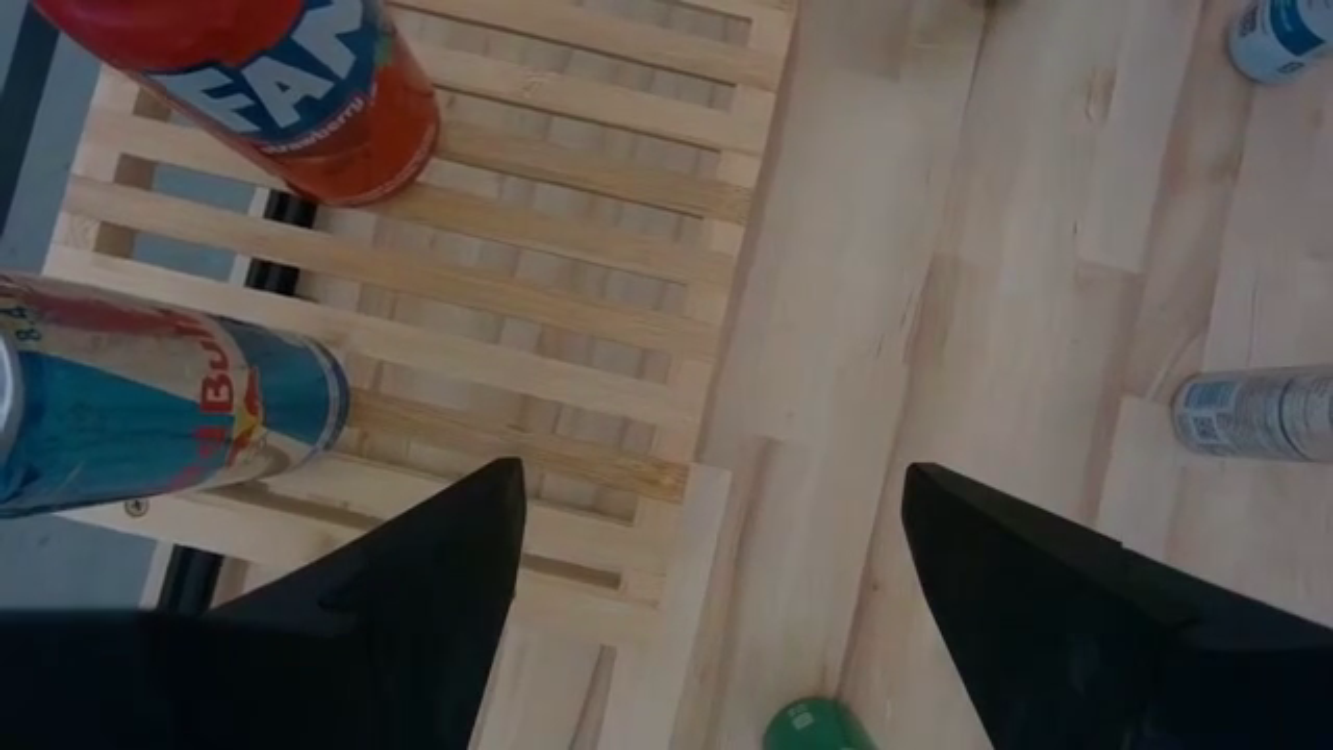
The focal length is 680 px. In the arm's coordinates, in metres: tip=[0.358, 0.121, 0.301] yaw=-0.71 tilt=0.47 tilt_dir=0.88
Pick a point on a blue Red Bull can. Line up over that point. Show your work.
Blue Red Bull can: pixel (159, 417)
Going straight down, the gripper lands at: (695, 474)
Gap right in the image: about -0.125 m
Gap up in the image: about 0.017 m
Image right, in the arm's axes = (cos(yaw), sin(yaw)) = (cos(-0.71), sin(-0.71)) = (0.758, -0.652)
Image up, in the arm's axes = (-sin(yaw), cos(yaw)) = (0.652, 0.758)
Move = gap right * image right + gap up * image up = -0.125 * (0.758, -0.652) + 0.017 * (0.652, 0.758) = (-0.084, 0.094) m
New position = tip + move = (0.358, 0.121) + (-0.084, 0.094) = (0.274, 0.215) m
Distance to move = sqrt((-0.084)^2 + 0.094^2) = 0.126 m
Lined up to begin with (within 0.02 m)? 0.126 >= 0.02, so no
